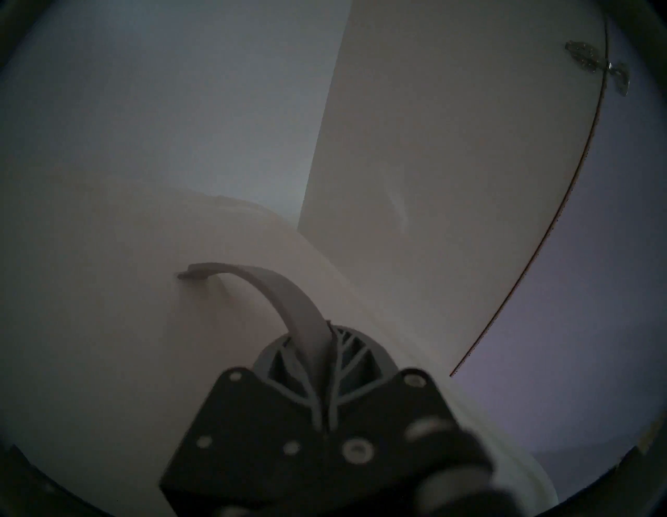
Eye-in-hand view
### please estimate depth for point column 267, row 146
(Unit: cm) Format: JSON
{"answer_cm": 52.9}

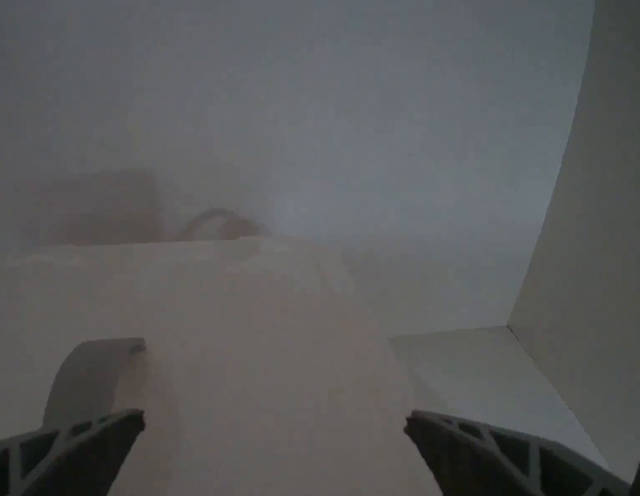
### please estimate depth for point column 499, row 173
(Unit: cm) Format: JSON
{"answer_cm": 49.1}

